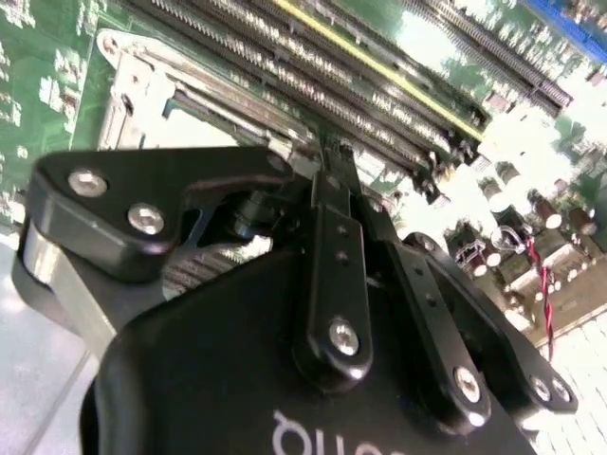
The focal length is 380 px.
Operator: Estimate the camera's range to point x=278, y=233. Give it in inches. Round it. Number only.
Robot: 5
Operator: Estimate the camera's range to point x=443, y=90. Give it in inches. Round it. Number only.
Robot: 5
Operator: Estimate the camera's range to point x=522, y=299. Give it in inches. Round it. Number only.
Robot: 7
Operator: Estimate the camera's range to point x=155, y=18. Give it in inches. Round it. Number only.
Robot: 5
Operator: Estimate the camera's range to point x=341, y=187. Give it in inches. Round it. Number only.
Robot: 5
